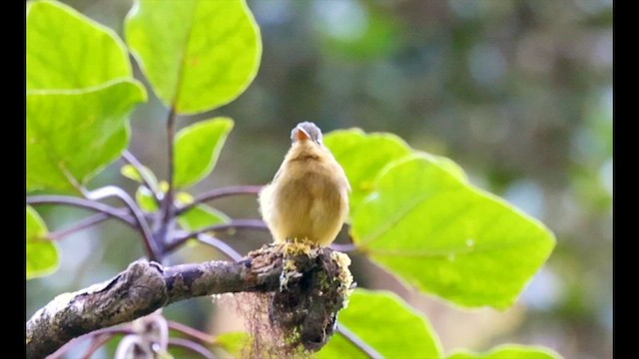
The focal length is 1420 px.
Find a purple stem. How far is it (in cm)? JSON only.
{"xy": [85, 205], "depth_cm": 77.8}
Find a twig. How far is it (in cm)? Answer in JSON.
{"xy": [170, 169], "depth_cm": 78.0}
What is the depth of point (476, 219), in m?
0.81
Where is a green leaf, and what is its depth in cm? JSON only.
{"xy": [449, 234], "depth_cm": 82.1}
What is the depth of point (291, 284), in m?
0.66
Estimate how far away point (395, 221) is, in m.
0.81
